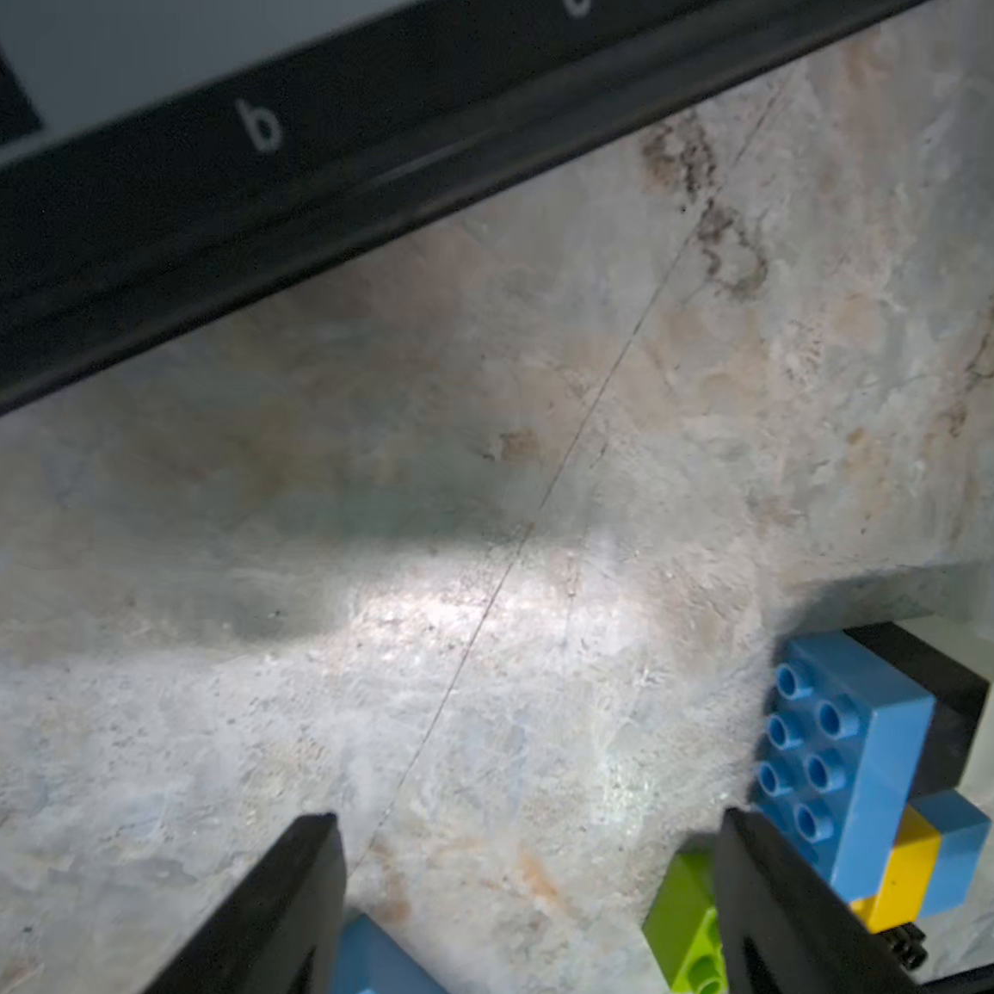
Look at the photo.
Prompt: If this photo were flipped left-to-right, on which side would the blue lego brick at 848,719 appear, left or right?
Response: Left.

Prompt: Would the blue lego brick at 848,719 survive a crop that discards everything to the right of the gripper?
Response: No.

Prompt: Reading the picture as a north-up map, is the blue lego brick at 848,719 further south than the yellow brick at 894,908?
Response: No.

